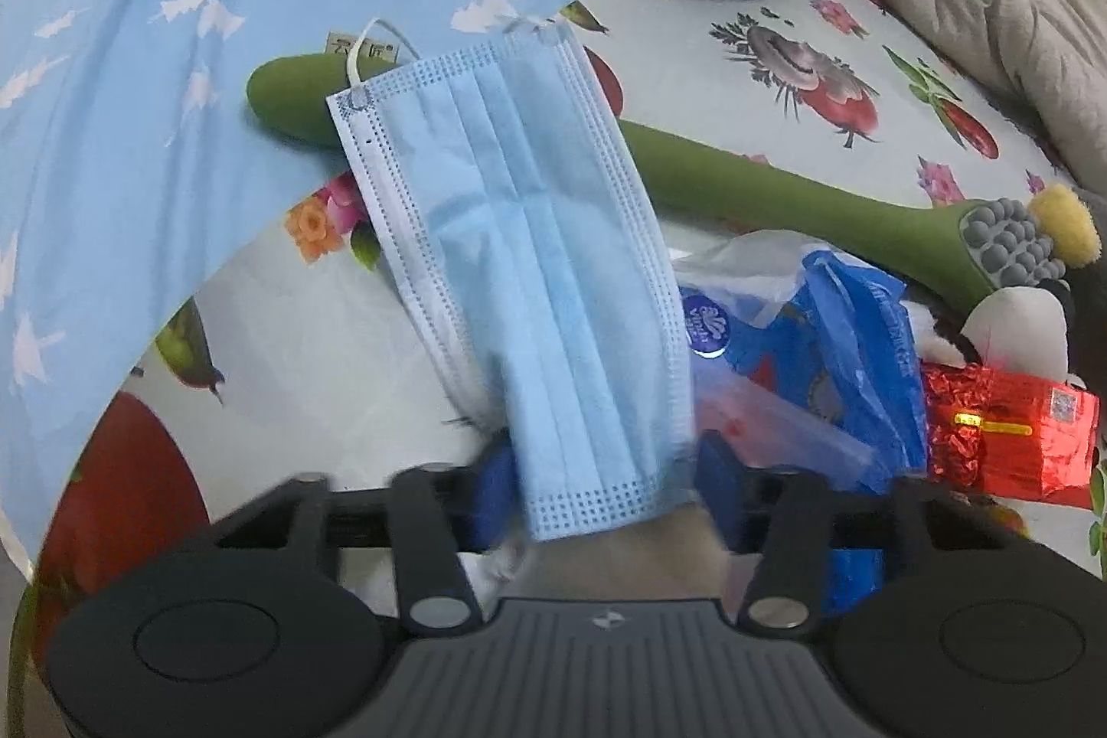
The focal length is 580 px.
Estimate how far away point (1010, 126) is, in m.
0.449
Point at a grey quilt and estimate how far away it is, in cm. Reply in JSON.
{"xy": [1034, 12], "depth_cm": 40.0}
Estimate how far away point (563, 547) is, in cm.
15.8
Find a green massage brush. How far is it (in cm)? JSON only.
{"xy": [765, 188], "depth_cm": 23.4}
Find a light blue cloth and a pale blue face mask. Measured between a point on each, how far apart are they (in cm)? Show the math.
Light blue cloth: pixel (153, 58), depth ≈ 17.9 cm
Pale blue face mask: pixel (528, 257), depth ≈ 17.3 cm
Offset across the image ≈ 20.9 cm
Depth offset = 17.9 − 17.3 = 0.6 cm
Total distance = √(offset across the image² + depth offset²) = √(20.9² + 0.6²) = 20.9 cm
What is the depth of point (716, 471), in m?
0.119
